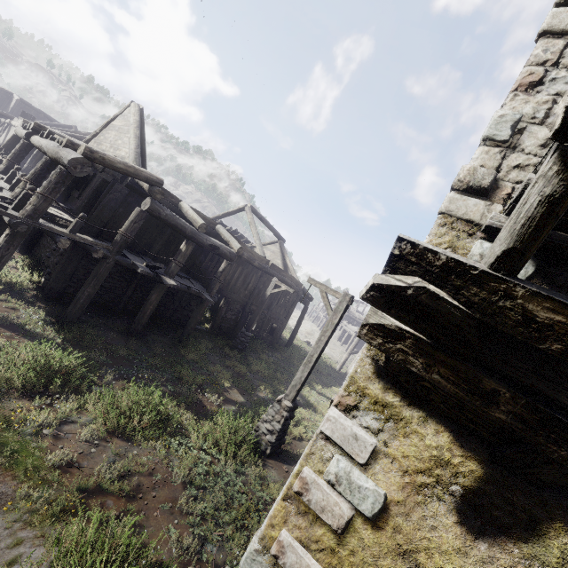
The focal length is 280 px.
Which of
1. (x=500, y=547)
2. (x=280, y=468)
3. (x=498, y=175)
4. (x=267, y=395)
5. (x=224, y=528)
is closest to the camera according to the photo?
(x=500, y=547)

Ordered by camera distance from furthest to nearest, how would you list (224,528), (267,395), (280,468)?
1. (267,395)
2. (280,468)
3. (224,528)

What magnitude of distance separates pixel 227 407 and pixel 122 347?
4296 millimetres

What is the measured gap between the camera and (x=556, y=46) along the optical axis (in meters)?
3.79

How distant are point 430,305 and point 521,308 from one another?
698 mm

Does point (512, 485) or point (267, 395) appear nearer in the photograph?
point (512, 485)

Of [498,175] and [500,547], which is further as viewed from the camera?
[498,175]

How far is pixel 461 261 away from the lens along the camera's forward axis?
2629 mm

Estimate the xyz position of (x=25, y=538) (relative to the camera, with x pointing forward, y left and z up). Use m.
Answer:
(3.48, 3.17, -3.12)

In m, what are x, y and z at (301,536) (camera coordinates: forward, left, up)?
(3.74, -0.23, -3.33)

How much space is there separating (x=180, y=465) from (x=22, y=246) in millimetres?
13364

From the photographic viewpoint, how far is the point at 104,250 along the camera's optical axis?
30.9 ft

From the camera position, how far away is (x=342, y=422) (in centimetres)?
380

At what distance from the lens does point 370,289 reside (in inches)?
113

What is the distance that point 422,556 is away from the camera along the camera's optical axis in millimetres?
3221

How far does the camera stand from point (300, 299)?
955 inches

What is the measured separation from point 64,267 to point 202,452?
28.4 feet

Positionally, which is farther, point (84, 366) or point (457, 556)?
point (84, 366)

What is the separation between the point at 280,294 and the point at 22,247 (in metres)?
14.2

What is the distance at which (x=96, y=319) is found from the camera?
1065cm

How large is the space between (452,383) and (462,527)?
1598 millimetres

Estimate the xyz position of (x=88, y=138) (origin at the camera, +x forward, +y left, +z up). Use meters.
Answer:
(16.28, 11.22, 8.32)

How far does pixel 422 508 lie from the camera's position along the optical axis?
10.9 ft
